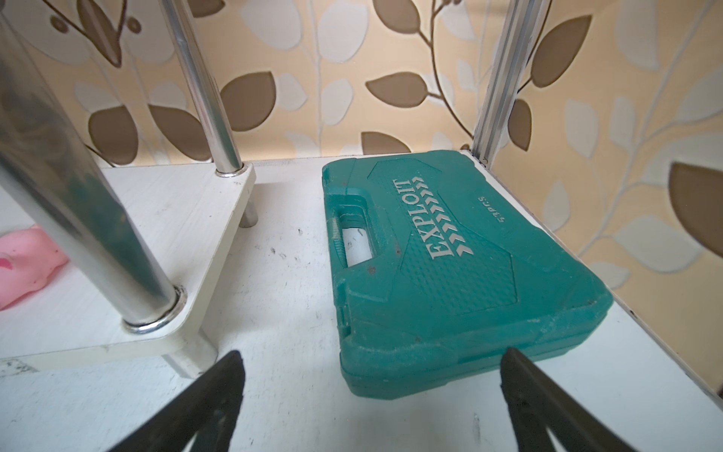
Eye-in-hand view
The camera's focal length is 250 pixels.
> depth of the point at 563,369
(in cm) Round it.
That's 19 cm.
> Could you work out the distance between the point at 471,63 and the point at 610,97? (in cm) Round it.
Straight line: 20 cm.
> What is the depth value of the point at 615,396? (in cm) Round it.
18 cm from the camera.
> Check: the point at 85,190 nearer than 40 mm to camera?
No
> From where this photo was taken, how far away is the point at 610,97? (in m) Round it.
It's about 0.29 m away.
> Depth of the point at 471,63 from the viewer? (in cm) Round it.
Looks like 42 cm.
